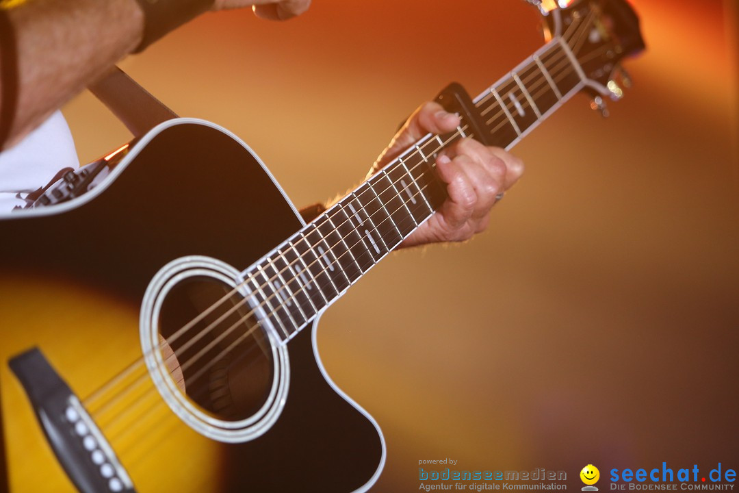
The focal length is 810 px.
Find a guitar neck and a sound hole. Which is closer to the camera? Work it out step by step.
Guitar neck: pixel (399, 197), depth ~ 62.6 cm
Sound hole: pixel (216, 349), depth ~ 53.1 cm
Depths: 53.1 < 62.6
Closer: sound hole
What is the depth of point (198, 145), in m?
0.536
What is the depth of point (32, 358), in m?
0.441
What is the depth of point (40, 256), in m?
0.453
